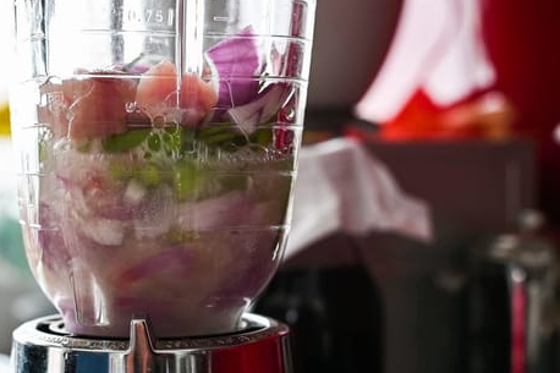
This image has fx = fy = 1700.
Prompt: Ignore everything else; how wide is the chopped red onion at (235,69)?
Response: Looks like 2.3 centimetres.

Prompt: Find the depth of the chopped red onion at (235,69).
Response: Estimated at 81.0 centimetres.

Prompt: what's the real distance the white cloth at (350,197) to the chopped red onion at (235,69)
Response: Roughly 46.5 centimetres.

